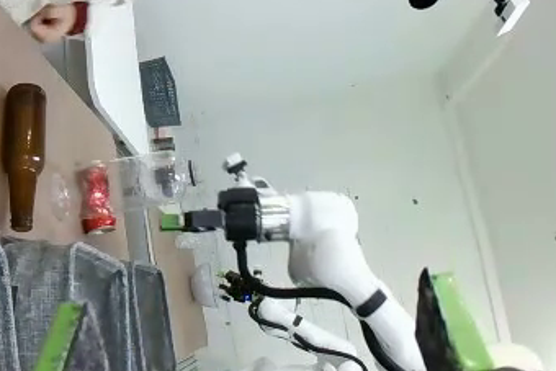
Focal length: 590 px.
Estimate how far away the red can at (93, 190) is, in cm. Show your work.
True size: about 11.9 cm
Opposite edges: (89, 166), (100, 232)
Apparent size = sqrt((100 - 89)^2 + (232 - 166)^2) = 67 px
Depth = focal length * true size / apparent size = 590 * 11.9 / 67 = 104.8 cm
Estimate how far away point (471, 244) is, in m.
3.512
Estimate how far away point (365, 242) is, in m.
3.595
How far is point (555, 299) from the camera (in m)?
2.763
